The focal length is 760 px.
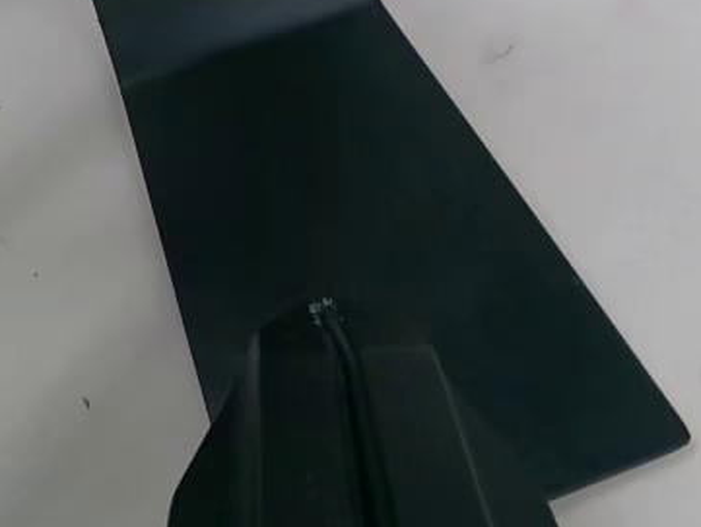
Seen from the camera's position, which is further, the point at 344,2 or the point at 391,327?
the point at 344,2

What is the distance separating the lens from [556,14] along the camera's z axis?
0.141 metres

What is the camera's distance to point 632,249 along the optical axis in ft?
0.375

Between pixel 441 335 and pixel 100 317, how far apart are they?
0.162 feet

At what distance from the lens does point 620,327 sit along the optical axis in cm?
10.7

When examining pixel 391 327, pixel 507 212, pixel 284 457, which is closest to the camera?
pixel 284 457

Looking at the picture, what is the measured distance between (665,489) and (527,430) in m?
0.017

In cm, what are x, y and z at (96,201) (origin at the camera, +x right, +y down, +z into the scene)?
(-4.2, -1.0, 12.1)

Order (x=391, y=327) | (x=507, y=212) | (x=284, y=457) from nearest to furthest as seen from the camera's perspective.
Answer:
(x=284, y=457) → (x=391, y=327) → (x=507, y=212)

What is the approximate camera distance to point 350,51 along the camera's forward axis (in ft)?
0.434

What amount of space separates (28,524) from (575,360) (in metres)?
0.073

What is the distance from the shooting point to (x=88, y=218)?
12.0cm

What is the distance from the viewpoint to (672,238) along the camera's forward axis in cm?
11.5

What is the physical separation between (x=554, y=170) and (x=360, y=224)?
3.3 centimetres

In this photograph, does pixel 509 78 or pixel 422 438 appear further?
pixel 509 78

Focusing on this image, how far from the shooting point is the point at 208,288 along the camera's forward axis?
108mm

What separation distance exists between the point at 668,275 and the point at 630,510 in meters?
0.035

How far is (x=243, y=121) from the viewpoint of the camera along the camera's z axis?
0.124 metres

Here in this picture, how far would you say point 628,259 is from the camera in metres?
0.113

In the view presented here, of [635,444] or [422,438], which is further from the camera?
[635,444]

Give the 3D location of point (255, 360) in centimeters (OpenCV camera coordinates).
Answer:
(-1.1, 1.1, 8.3)

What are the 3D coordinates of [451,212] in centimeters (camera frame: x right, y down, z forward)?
(1.4, -0.7, 11.4)
